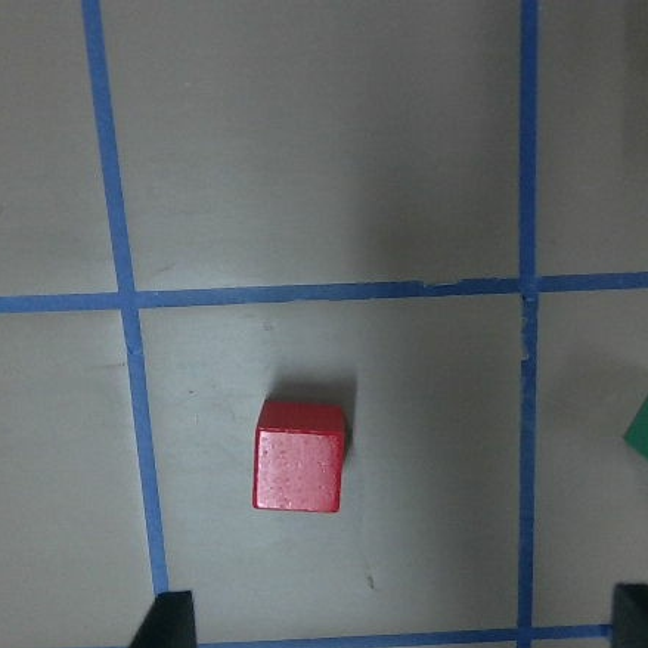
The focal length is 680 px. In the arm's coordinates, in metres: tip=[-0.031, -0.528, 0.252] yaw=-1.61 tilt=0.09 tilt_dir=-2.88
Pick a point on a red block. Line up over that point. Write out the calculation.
Red block: pixel (300, 436)
Spot straight below the gripper: (356, 367)
Gap right in the image ~ -0.033 m
Gap up in the image ~ -0.027 m
Image right, in the arm's axes = (cos(yaw), sin(yaw)) = (cos(-1.61), sin(-1.61)) = (-0.039, -0.999)
Image up, in the arm's axes = (-sin(yaw), cos(yaw)) = (0.999, -0.039)
Move = gap right * image right + gap up * image up = -0.033 * (-0.039, -0.999) + (-0.027) * (0.999, -0.039) = (-0.026, 0.034) m
Goal = tip + move = (-0.031, -0.528) + (-0.026, 0.034) = (-0.057, -0.494) m
Distance to move = sqrt((-0.026)**2 + 0.034**2) = 0.043 m
Lined up before moving (within 0.02 m)? 0.043 >= 0.02, so no
